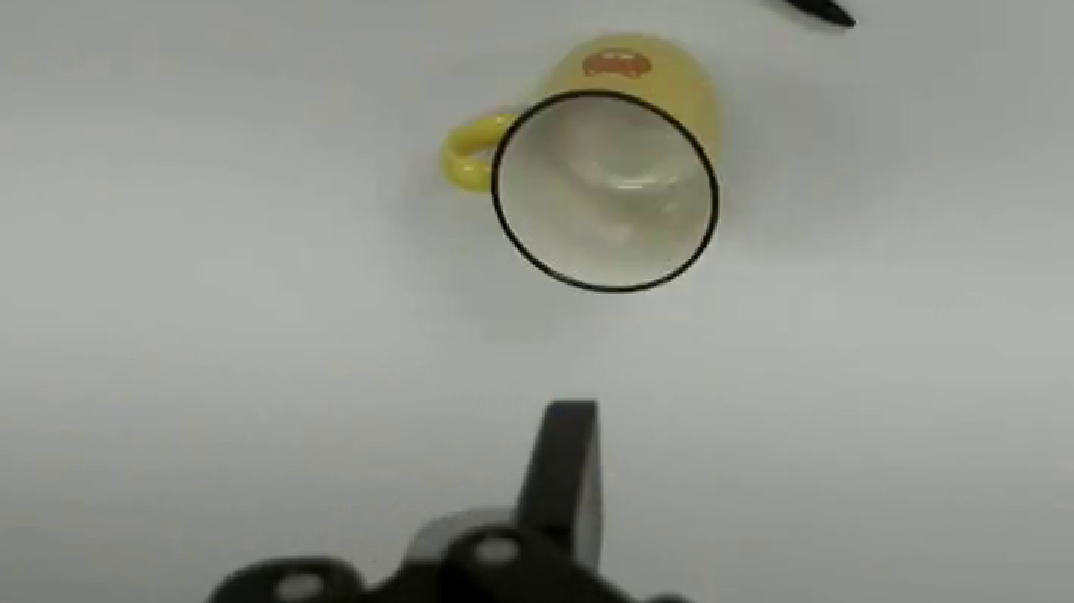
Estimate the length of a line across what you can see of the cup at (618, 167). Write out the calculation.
Real span ≈ 11.2 cm
Endpoints: (510, 240), (716, 101)
Apparent span = √((716 − 510)² + (240 − 101)²) = 249 px
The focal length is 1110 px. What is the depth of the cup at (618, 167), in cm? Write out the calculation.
Depth = focal length × real span ÷ apparent span = 1110 × 11.2 ÷ 249 = 49.9 cm
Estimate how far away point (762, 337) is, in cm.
60.7
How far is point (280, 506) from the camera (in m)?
0.72
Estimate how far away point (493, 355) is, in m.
0.63
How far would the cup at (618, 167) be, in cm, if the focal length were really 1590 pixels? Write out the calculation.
Depth = focal length × real span ÷ apparent span = 1590 × 11.2 ÷ 249 = 71.5 cm
